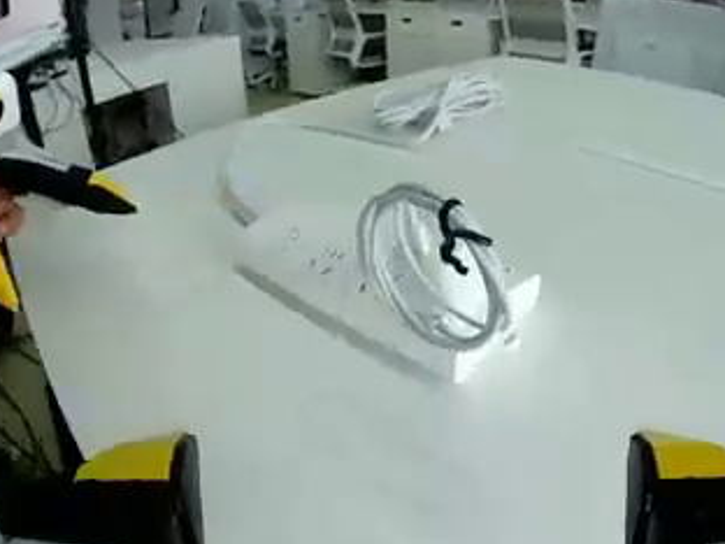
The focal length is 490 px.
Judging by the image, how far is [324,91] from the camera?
3772 millimetres

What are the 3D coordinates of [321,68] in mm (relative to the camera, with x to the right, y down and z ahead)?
(-349, -1608, 3668)

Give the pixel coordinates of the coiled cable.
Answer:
[433, 263]

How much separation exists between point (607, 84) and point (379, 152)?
0.58m

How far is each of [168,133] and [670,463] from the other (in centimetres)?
233.8

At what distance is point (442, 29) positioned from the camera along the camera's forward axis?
270.5 centimetres

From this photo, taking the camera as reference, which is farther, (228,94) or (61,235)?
(228,94)

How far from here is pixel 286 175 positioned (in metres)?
0.52

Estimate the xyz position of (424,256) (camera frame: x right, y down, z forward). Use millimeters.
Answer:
(27, -7, 213)

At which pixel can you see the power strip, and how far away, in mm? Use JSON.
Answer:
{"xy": [342, 280], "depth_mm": 302}

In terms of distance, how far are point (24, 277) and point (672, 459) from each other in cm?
48.2

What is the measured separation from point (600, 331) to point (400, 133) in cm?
41.3

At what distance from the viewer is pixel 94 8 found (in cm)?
466.6

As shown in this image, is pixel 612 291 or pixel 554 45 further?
pixel 554 45

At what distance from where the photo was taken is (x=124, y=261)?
1.273 ft

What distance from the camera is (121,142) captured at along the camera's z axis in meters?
2.25

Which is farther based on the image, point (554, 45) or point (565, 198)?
point (554, 45)

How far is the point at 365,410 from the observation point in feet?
0.79

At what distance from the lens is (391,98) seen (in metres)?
0.66
